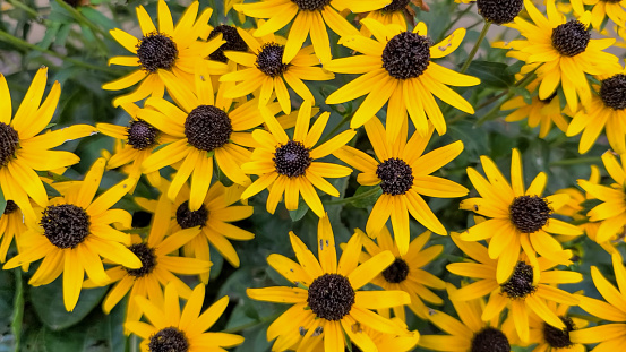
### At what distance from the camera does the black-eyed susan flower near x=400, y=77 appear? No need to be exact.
288 millimetres

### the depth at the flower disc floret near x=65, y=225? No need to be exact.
286 millimetres

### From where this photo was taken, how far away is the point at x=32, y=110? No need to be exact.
293 millimetres

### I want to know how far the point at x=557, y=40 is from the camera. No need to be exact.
317 millimetres

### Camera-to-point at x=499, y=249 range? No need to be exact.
295 millimetres

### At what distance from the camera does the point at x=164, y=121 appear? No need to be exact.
292 millimetres

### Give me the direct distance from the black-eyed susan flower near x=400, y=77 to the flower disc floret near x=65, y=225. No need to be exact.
136 millimetres

